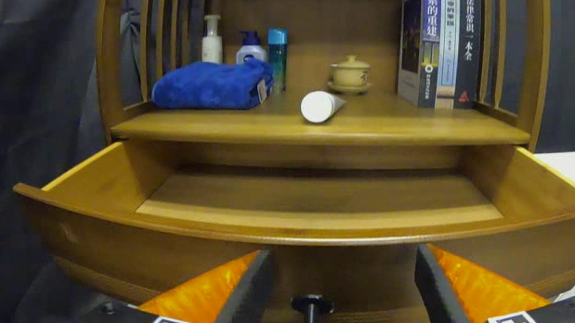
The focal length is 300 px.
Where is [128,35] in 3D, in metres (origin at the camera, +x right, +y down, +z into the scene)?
(-0.612, -0.495, 0.919)

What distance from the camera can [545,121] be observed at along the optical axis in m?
1.068

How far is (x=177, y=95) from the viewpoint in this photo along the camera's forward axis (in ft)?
1.482

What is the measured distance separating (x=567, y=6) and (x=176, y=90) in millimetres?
1704

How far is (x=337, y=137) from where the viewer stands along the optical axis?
1.132ft

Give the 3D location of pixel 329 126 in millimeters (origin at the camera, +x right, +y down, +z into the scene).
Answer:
(52, -50, 378)

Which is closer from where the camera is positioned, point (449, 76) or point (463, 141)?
point (463, 141)

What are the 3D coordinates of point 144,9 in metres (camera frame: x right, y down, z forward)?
(-0.237, -0.255, 0.379)

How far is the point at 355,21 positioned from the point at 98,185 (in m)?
0.619

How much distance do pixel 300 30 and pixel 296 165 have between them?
0.354 m

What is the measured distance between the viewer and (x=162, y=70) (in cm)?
48.1

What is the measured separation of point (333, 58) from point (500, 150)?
438 mm

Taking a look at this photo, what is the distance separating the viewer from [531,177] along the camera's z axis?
27.7 cm

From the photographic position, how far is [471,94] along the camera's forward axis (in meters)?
0.445

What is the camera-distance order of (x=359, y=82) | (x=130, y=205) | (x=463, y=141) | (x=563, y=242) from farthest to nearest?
(x=359, y=82) → (x=130, y=205) → (x=463, y=141) → (x=563, y=242)

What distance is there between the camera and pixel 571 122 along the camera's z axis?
94.6cm

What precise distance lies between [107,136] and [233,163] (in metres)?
0.252

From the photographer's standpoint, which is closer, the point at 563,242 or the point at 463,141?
the point at 563,242

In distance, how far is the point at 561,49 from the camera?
901 mm

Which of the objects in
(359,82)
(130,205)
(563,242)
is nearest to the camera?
(563,242)

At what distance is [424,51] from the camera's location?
0.431 m

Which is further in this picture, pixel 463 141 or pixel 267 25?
pixel 267 25

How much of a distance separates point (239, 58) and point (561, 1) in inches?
60.79
